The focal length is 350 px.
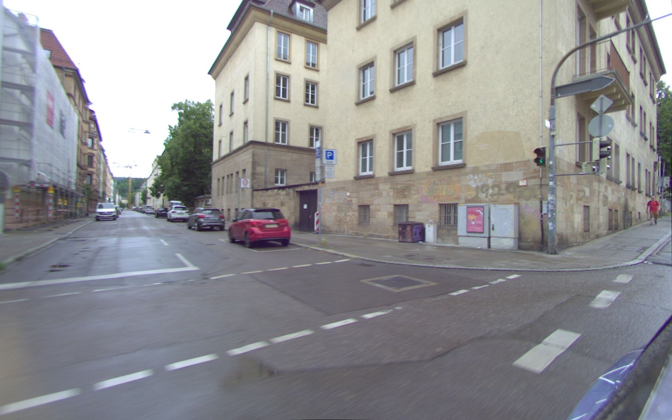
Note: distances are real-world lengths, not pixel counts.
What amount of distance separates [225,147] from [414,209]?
26.0 metres

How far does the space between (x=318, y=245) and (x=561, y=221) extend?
307 inches

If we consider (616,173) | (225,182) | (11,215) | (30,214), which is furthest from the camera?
(225,182)

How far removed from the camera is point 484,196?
12399mm

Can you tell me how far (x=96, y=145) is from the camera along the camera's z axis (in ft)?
256

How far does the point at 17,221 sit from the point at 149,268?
18797mm

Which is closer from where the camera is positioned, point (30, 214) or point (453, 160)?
point (453, 160)

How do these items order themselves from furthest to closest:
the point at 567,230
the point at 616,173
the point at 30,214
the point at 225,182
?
1. the point at 225,182
2. the point at 30,214
3. the point at 616,173
4. the point at 567,230

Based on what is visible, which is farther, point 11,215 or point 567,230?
point 11,215

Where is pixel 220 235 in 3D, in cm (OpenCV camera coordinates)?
(-597, 152, 1867)

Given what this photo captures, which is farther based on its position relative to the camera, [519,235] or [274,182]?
[274,182]

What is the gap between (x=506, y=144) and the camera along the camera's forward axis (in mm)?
11802

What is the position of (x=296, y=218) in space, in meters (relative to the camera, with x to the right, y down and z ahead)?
(-2.30, 0.79, 22.91)

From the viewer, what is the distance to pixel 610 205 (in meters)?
15.4

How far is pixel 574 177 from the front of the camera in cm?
1160

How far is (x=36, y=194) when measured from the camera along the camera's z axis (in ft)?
83.2

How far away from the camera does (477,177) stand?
12.6 metres

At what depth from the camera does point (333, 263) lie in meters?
9.30

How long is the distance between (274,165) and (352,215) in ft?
42.4

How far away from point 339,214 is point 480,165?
27.5 ft

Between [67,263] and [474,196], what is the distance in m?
13.0

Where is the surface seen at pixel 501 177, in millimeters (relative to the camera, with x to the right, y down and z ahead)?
(5847, -934, 11946)

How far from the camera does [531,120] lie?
11.2 meters
